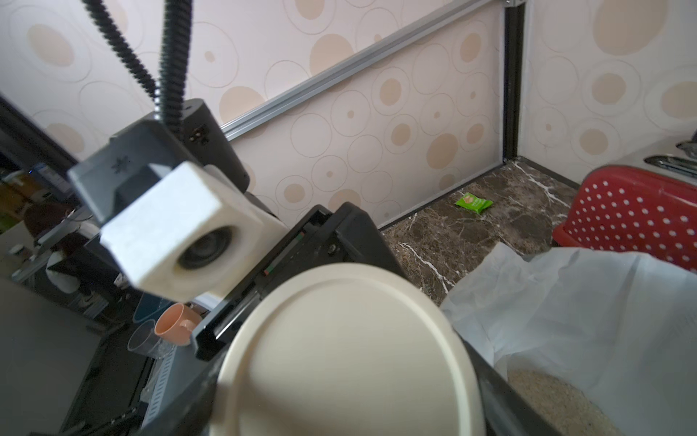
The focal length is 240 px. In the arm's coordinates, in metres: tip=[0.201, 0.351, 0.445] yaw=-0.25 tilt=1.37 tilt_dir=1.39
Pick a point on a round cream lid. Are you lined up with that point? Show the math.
Round cream lid: at (347, 358)
Going straight down, the gripper lands at: (349, 355)
Offset right in the picture ≈ 0.005 m
Offset up in the picture ≈ -0.009 m
Picture right, in the arm's axes = (cos(yaw), sin(yaw)) = (cos(-0.25), sin(-0.25)) = (0.969, -0.247)
Picture up, in the arm's axes = (-sin(yaw), cos(yaw)) = (0.247, 0.969)
Move = offset right × picture right + offset up × picture up = 0.005 × (0.969, -0.247) + (-0.009) × (0.247, 0.969) = (0.003, -0.010) m
New position = tip + move = (0.201, 0.351) + (0.003, -0.010) = (0.204, 0.341) m
Distance to move = √(0.003² + (-0.010)²) = 0.010 m
Lined up (within 0.02 m)? 0.010 < 0.02, so yes
